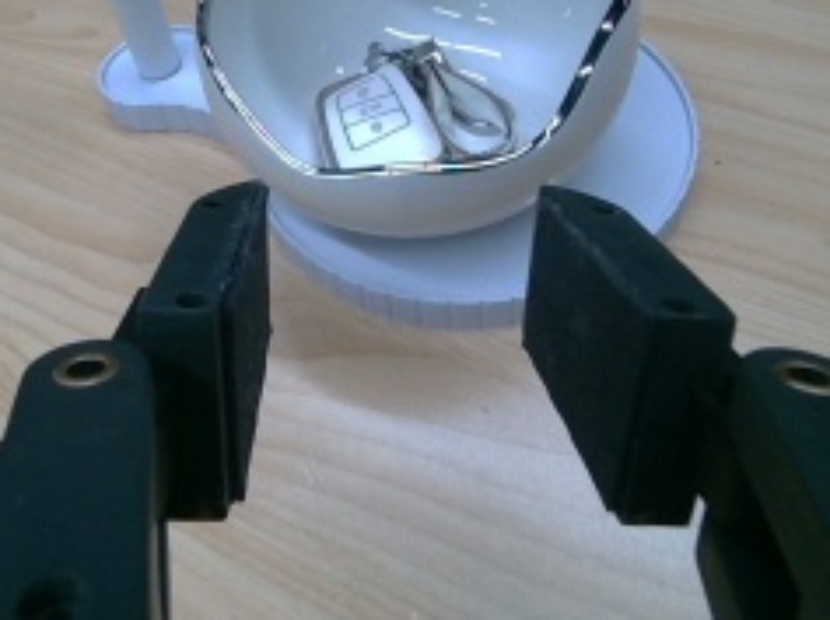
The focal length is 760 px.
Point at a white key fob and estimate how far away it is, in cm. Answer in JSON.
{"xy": [379, 124], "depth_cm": 26.3}
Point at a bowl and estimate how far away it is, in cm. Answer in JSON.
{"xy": [418, 5], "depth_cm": 28.7}
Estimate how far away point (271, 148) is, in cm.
21.7
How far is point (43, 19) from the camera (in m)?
0.416
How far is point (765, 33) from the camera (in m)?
0.322
